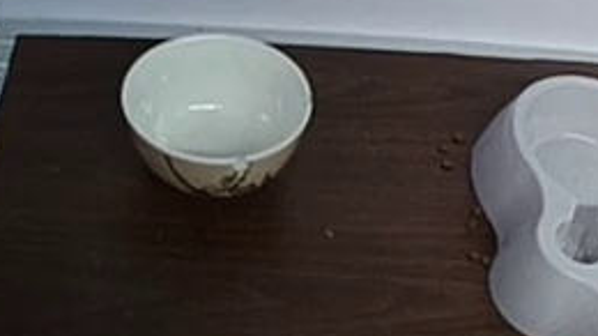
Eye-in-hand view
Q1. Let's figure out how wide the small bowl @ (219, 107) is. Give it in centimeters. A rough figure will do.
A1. 11 centimetres.

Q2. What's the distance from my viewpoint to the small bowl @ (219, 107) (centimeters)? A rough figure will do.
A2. 52 centimetres.

